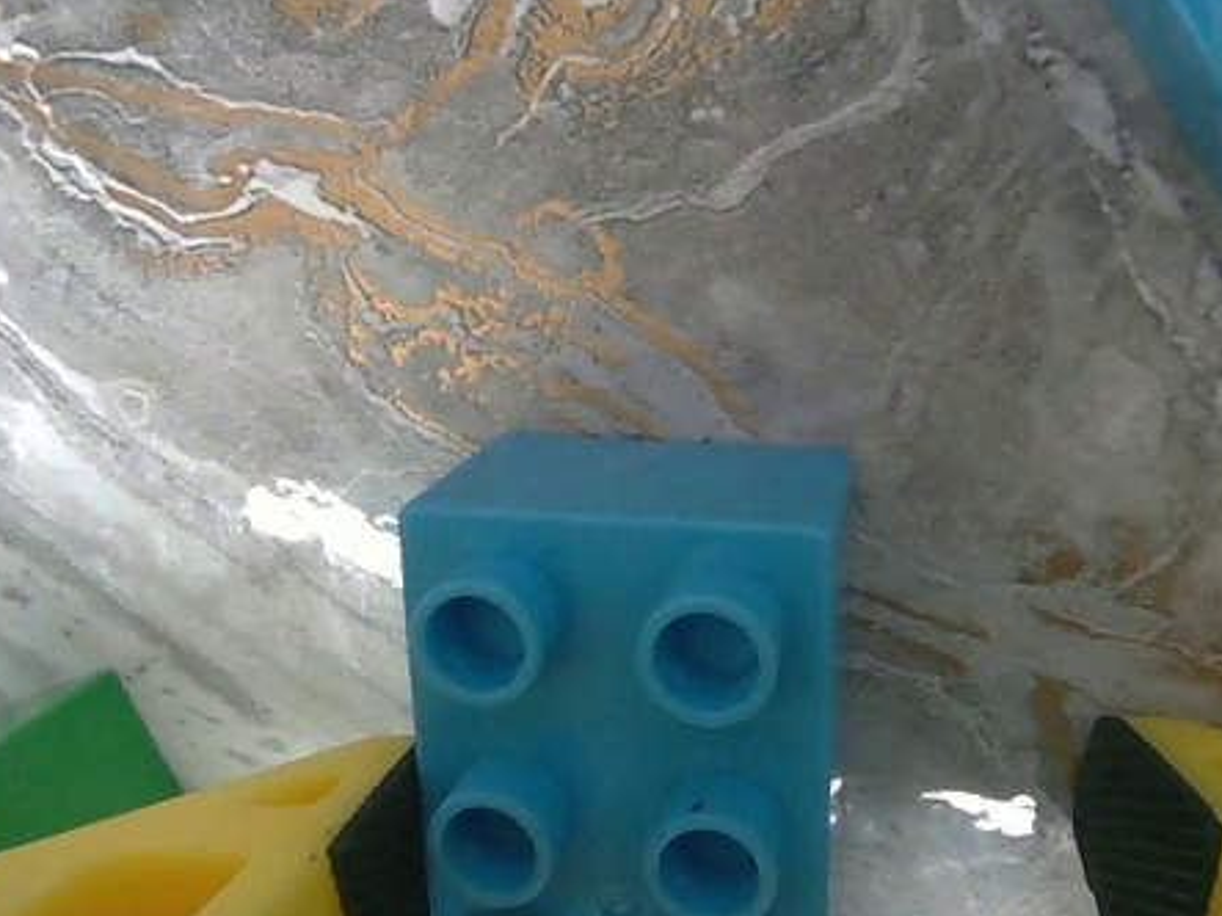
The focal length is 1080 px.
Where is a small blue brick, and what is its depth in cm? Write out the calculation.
Location: (622, 602)
Edges: (417, 731), (831, 731)
Span in pixels = 831 - 417 = 414 px
Actual span ≈ 3.2 cm
Depth = focal length · actual span / span in pixels = 1080 · 3.2 / 414 = 8.3 cm
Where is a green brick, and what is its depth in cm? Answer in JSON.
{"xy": [70, 760], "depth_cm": 10.0}
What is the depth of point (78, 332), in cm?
10.0
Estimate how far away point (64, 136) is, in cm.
9.5
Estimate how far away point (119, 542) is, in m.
0.10
